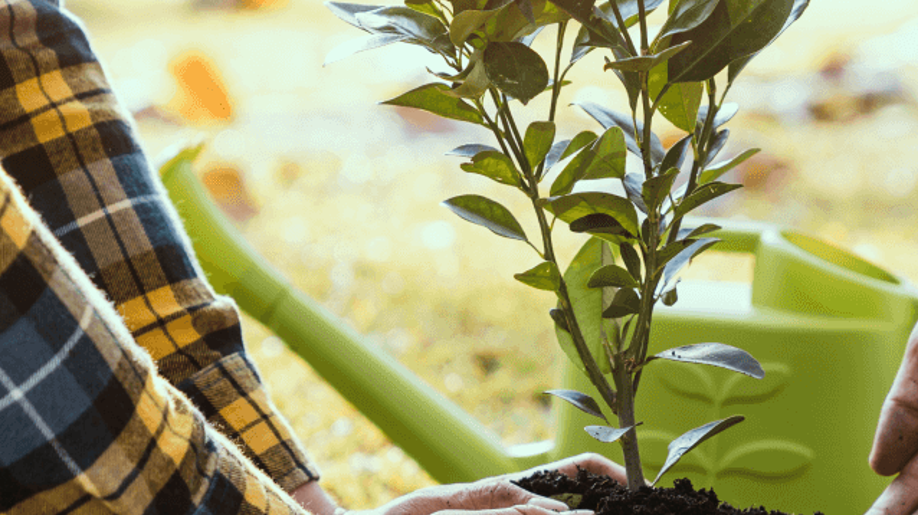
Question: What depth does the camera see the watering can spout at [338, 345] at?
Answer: 0.766 meters

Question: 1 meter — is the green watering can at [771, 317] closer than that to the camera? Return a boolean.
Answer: true

